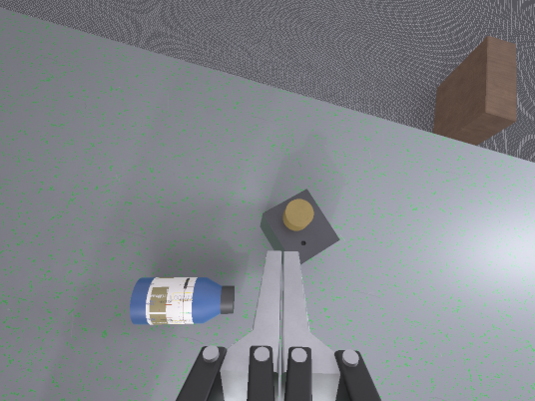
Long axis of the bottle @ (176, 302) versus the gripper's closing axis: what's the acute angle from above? approx. 2°
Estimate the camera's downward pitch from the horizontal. approx. 72°
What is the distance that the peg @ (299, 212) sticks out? approx. 0.021 meters
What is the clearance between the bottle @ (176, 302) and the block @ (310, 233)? approx. 0.063 meters
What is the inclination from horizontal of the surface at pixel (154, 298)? approx. 7°
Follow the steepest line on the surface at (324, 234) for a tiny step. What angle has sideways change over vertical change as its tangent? approx. 90°
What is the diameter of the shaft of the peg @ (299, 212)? approx. 0.028 meters
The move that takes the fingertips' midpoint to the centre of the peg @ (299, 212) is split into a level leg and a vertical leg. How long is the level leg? approx. 0.065 meters
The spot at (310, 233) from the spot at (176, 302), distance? approx. 0.153 meters
